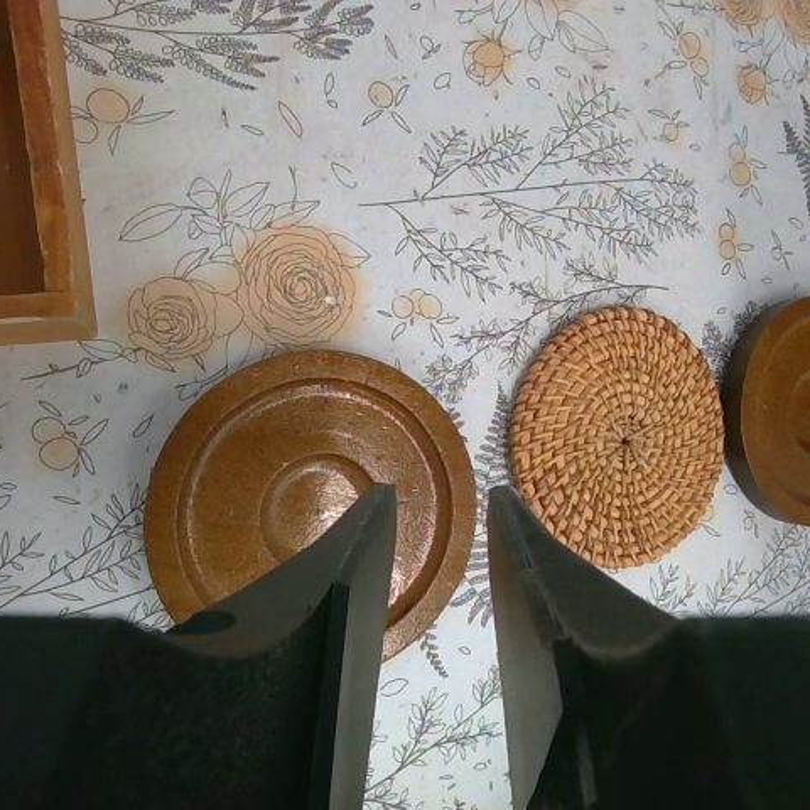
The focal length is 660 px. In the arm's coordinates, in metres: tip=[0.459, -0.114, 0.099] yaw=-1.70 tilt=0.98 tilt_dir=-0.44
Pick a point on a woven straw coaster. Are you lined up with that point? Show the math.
Woven straw coaster: pixel (616, 421)
Going straight down, the gripper lands at: (344, 476)
Offset right in the picture: about 0.112 m
Offset up in the picture: about 0.021 m
Picture right, in the arm's axes = (cos(yaw), sin(yaw)) = (cos(-1.70), sin(-1.70)) = (-0.129, -0.992)
Picture up, in the arm's axes = (-sin(yaw), cos(yaw)) = (0.992, -0.129)
Move = offset right * picture right + offset up * picture up = 0.112 * (-0.129, -0.992) + 0.021 * (0.992, -0.129) = (0.006, -0.114) m
Target = tip + move = (0.459, -0.114) + (0.006, -0.114) = (0.465, -0.228) m
Distance to move = sqrt(0.006^2 + (-0.114)^2) = 0.114 m
Lined up (within 0.02 m)? 0.114 >= 0.02, so no
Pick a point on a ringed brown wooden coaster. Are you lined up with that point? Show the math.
Ringed brown wooden coaster: pixel (294, 434)
Going straight down, the gripper lands at: (344, 476)
Offset right in the picture: about -0.017 m
Offset up in the picture: about 0.014 m
Picture right, in the arm's axes = (cos(yaw), sin(yaw)) = (cos(-1.70), sin(-1.70)) = (-0.129, -0.992)
Picture up, in the arm's axes = (-sin(yaw), cos(yaw)) = (0.992, -0.129)
Move = offset right * picture right + offset up * picture up = -0.017 * (-0.129, -0.992) + 0.014 * (0.992, -0.129) = (0.016, 0.015) m
Target = tip + move = (0.459, -0.114) + (0.016, 0.015) = (0.475, -0.099) m
Distance to move = sqrt(0.016^2 + 0.015^2) = 0.022 m
Lined up (within 0.02 m)? 0.022 >= 0.02, so no
